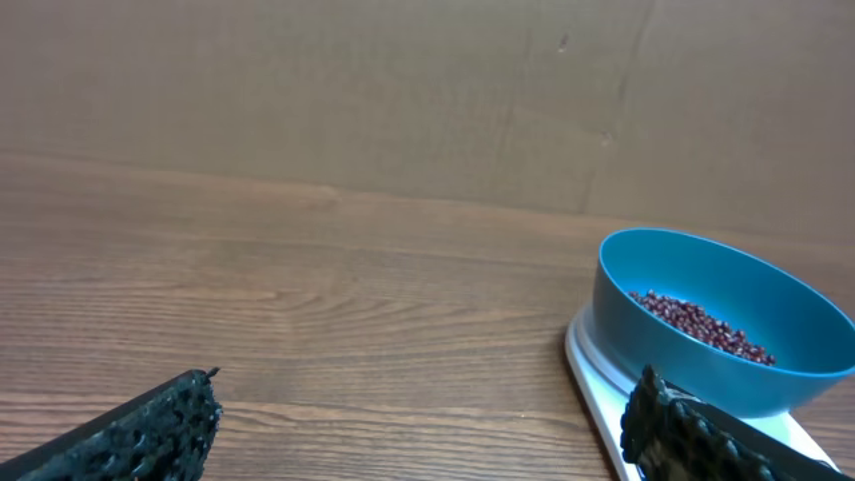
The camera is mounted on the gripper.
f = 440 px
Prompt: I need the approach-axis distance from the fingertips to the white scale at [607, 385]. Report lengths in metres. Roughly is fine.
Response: Close to 0.16 m.

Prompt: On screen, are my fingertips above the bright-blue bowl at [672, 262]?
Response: No.

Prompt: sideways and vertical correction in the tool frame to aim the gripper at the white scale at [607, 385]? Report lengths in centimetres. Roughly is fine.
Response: In the gripper's own frame, pointing the fingers straight at the white scale at [607, 385] calls for a shift of 13 cm to the right and 16 cm down.

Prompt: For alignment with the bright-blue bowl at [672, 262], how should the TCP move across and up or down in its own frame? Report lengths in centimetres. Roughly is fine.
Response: Shift 22 cm to the right and 11 cm down.

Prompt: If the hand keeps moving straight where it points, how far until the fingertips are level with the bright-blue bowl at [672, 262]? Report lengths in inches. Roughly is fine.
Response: 11 in from the fingertips.

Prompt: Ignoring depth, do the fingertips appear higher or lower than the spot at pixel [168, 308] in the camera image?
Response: The fingertips are lower in the camera image.

